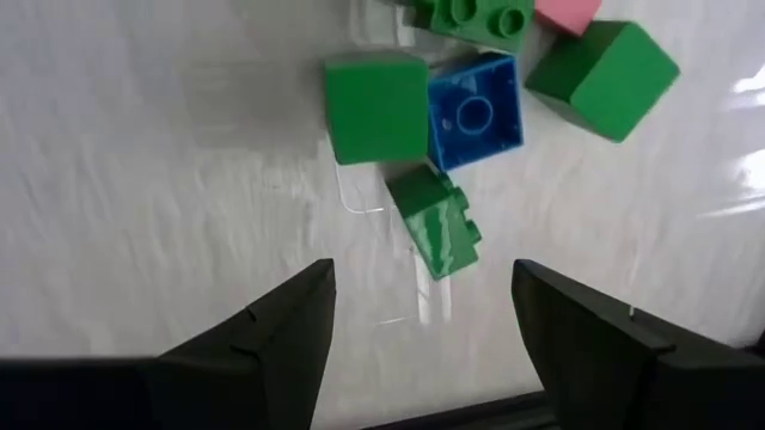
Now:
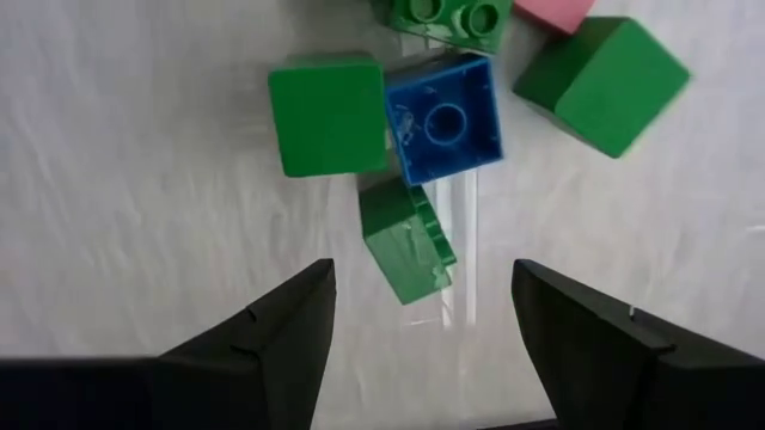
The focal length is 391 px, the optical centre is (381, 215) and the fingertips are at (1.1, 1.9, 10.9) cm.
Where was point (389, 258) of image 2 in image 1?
[424, 237]
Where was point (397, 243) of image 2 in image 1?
[432, 222]
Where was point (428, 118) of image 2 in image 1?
[459, 110]
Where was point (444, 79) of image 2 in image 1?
[475, 75]
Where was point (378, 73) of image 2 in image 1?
[424, 70]
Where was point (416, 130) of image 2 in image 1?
[448, 121]
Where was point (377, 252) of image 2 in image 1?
[414, 232]
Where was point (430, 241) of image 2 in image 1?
[461, 221]
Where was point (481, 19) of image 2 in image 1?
[508, 22]
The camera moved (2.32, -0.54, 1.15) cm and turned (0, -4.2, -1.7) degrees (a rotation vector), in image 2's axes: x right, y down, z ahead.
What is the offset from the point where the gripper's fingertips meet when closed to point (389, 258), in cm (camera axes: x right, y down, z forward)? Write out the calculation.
In image 1: (424, 237)
Lens distortion: small
Without the rotation = (424, 237) rotated by (0, 4.2, 1.7) degrees = (453, 239)
Parallax in x = 453 - 389 = 64 px
Pixels from centre = 453 - 381 = 72 px
Depth = (focal length * move right - pixels from centre * move ahead) / parallax = (391 * 2.32 - 72 * 1.15) / 64 = (907.12 - 82.8) / 64 = 824.32 / 64 = 12.9 cm
Right of the camera = (x - centre x) * depth / focal length = (389 - 381) * 12.9 / 391 = 0.3 cm
Down from the camera = (y - centre y) * depth / focal length = (258 - 215) * 12.9 / 391 = 1.4 cm
Offset = (right, down, depth) - fingertips = (0.3, 1.4, 12.9) - (1.1, 1.9, 10.9) = (-0.8, -0.5, 2.0) cm
Is that point where the fingertips would close? no
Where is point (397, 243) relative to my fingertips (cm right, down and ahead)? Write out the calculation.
In image 1: (432, 222)
Lens distortion: small
Without the rotation = (432, 222) rotated by (0, 4.2, 1.7) degrees = (461, 224)
Parallax in x = 461 - 397 = 64 px
Pixels from centre = 461 - 381 = 80 px
Depth = (focal length * move right - pixels from centre * move ahead) / parallax = (391 * 2.32 - 80 * 1.15) / 64 = (907.12 - 92) / 64 = 815.12 / 64 = 12.7 cm
Right of the camera = (x - centre x) * depth / focal length = (397 - 381) * 12.7 / 391 = 0.5 cm
Down from the camera = (y - centre y) * depth / focal length = (243 - 215) * 12.7 / 391 = 0.9 cm
Offset = (right, down, depth) - fingertips = (0.5, 0.9, 12.7) - (1.1, 1.9, 10.9) = (-0.6, -1.0, 1.8) cm
Is that point where the fingertips would close? no
